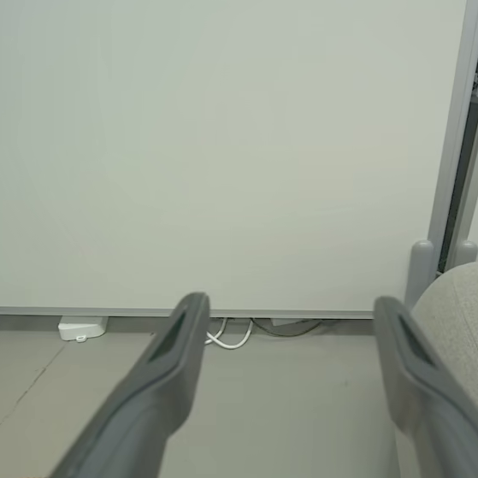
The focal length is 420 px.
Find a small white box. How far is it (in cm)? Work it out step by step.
Location: (79, 328)
Edge pixels: (58, 329), (105, 329)
Apparent span = 105 - 58 = 47 px
Real span: about 9.9 cm
Depth = focal length * real span / apparent span = 420 * 9.9 / 47 = 88.5 cm
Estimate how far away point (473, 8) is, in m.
0.570
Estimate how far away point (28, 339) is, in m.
0.908
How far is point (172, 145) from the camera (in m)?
0.689
